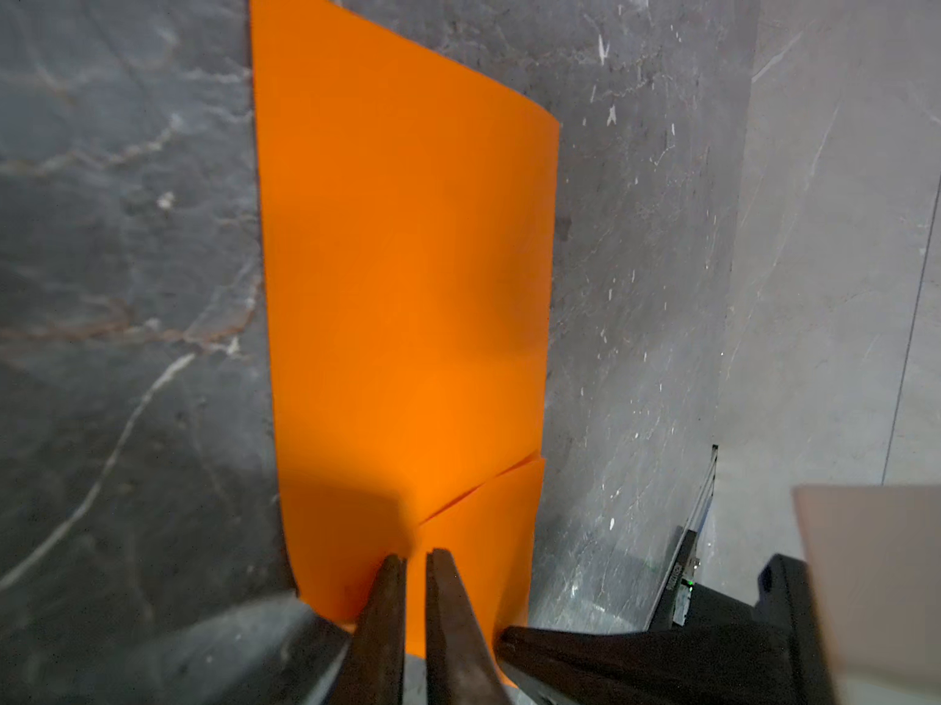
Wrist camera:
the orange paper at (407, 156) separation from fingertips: 9 cm.
